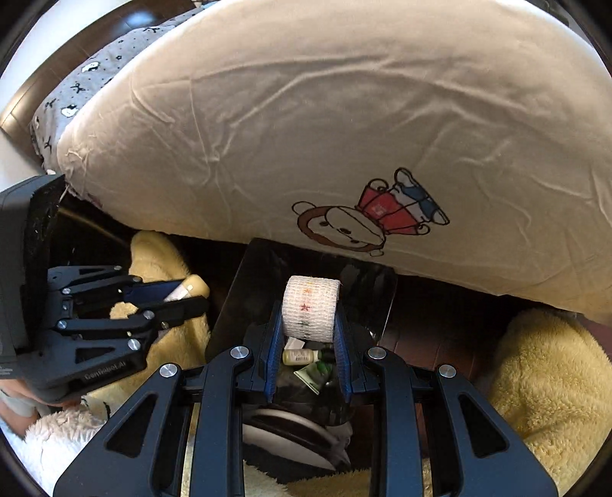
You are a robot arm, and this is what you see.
Input: Of the two, pixel (458, 279) and the black bin at (264, 279), which one is farther back? Return JSON.
Output: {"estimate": "black bin at (264, 279)"}
Input: What's the camera depth reading for pixel (332, 151), in meters? Return JSON.
Output: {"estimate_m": 0.114}
Input: Is it pixel (493, 280) or pixel (292, 122) that's closer to the camera? Return JSON.
Output: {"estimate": "pixel (292, 122)"}
Input: Camera distance of pixel (256, 438), in meters? Return JSON.
Output: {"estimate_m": 0.238}
Input: Can you tell how far pixel (241, 200) is from the camera, in meters? Return JSON.
Output: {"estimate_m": 0.182}
Input: Depth of pixel (143, 169) from the viewer, in meters? Return JSON.
Output: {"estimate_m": 0.180}
Input: How distant is the black bin at (264, 279) from pixel (143, 169), in meters? Return JSON.
Output: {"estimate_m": 0.192}
